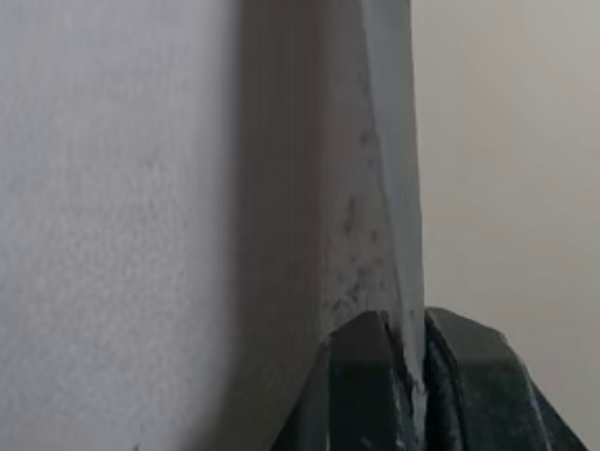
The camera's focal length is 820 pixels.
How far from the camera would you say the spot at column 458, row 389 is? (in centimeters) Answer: Looks like 7.0 cm.
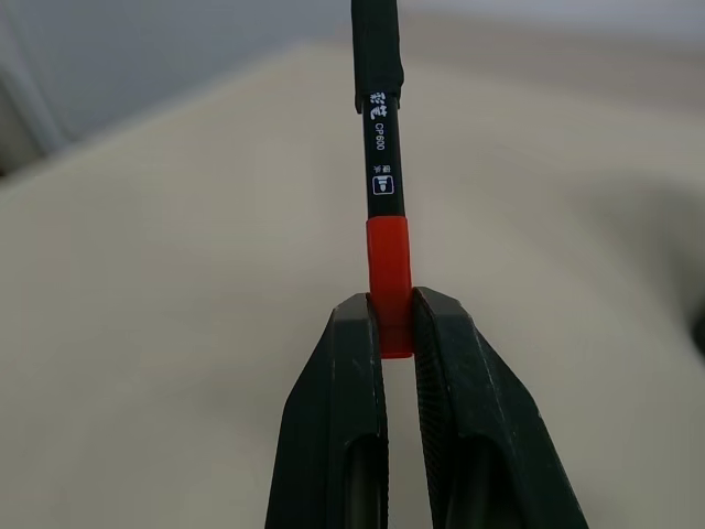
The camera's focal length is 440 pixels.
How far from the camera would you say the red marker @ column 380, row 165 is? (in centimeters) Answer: Looks like 10.4 cm.
